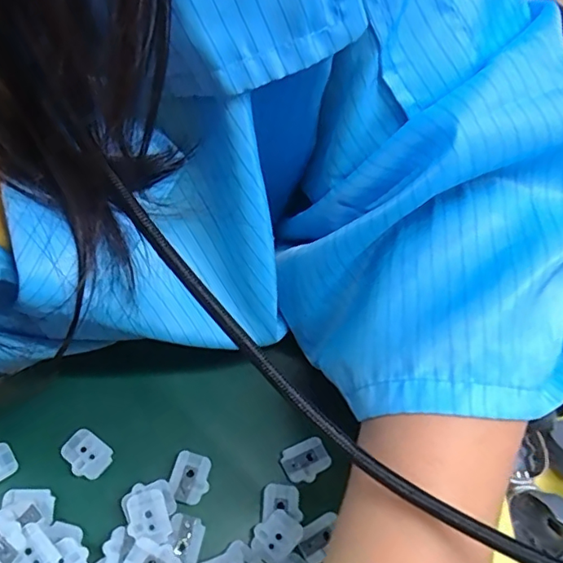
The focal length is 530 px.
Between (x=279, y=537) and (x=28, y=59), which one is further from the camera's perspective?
(x=279, y=537)

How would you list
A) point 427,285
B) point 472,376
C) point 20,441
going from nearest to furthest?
point 472,376, point 427,285, point 20,441

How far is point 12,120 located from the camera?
16.4 cm

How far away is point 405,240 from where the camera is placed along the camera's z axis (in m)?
0.219

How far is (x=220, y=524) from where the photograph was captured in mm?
225

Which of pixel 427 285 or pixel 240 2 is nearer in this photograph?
pixel 240 2

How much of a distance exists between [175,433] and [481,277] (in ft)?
0.493

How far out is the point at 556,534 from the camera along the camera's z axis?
22.7 centimetres

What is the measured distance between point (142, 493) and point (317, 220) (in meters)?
0.139

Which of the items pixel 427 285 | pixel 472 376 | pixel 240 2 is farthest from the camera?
pixel 427 285

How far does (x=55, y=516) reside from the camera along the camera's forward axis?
212 millimetres

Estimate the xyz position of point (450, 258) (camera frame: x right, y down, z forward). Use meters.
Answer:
(0.063, -0.008, 0.205)

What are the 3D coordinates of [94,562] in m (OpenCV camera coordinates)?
(-0.076, 0.114, 0.203)

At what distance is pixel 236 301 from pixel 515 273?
107 mm

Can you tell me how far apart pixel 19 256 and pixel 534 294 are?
0.572 ft

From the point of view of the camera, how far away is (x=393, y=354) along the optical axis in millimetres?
192

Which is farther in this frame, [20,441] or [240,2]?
[20,441]

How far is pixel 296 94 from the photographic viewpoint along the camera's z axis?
199 mm

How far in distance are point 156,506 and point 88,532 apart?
0.100ft

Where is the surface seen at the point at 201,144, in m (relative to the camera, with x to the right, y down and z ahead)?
(-0.029, -0.048, 0.189)

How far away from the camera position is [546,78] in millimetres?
193

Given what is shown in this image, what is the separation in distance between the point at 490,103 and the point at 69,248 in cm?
14.9

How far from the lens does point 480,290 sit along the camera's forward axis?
0.193 m
